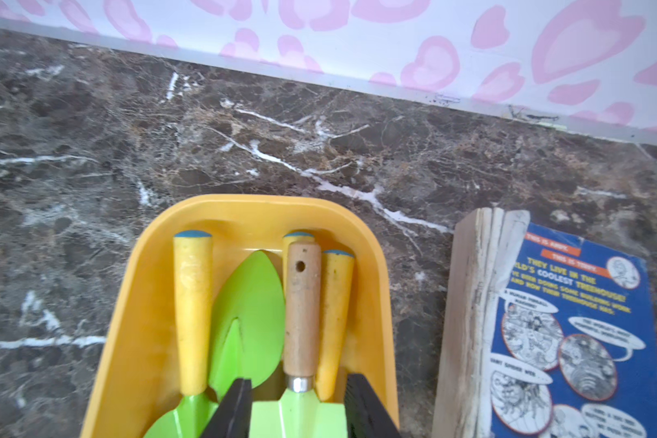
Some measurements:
(1) quick check: the dark-green shovels at pixel (247,315) left or right of the tool tip
Solution: left
(2) Does reaching the storage box at pixel (260,202) mean moving the hand left or right?
Solution: left
(3) Robot self-check: advance 11 centimetres in gripper direction; still short of the light-green shovel at pixel (301,323)?
Solution: no
(4) Say how far the tool tip is from the blue paperback at pixel (566,331). Roughly is fine. Write numbers in words.
Solution: twenty-one centimetres
(5) If we only count the gripper's forward direction, how far is the dark-green shovels at pixel (247,315) from the fingertips? Roughly is fine. Write numbers in words.
Solution: nine centimetres
(6) gripper pushed 7 centimetres where it points... still short of the storage box at pixel (260,202)?
Solution: yes
